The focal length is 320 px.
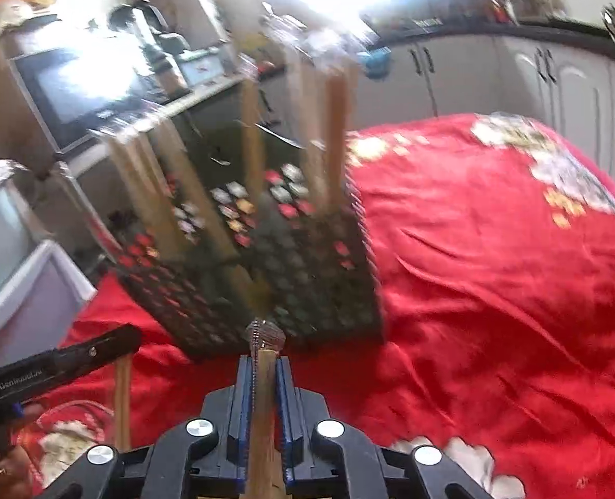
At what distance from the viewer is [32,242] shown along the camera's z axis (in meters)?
0.416

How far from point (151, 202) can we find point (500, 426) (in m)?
0.291

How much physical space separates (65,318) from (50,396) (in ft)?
0.745

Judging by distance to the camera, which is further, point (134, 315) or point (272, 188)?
point (134, 315)

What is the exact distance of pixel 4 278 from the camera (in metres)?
0.346

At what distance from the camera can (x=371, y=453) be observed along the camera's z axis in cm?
6.3

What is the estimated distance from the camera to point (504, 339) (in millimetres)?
169

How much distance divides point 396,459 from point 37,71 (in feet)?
2.525

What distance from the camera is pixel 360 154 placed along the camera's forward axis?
1.495 ft

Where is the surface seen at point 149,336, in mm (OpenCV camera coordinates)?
(-162, 88, 292)

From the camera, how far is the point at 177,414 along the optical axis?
208mm

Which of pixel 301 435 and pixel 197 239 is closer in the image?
pixel 301 435

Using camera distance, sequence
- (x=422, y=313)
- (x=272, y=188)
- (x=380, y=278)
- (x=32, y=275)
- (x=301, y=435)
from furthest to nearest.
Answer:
(x=32, y=275)
(x=380, y=278)
(x=272, y=188)
(x=422, y=313)
(x=301, y=435)

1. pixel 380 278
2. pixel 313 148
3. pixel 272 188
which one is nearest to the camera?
pixel 313 148

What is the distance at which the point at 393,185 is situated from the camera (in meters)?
0.370

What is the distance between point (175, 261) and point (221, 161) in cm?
8.3

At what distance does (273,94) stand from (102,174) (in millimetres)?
886

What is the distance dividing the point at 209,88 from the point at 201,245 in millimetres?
1063

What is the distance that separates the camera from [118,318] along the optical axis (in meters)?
0.333

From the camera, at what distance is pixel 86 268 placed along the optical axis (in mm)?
695

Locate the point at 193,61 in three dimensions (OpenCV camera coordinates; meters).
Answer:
(-0.423, -0.778, 1.066)

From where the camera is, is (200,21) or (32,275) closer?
(32,275)

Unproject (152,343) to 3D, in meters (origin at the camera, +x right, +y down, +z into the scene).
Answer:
(-0.157, 0.094, 0.287)
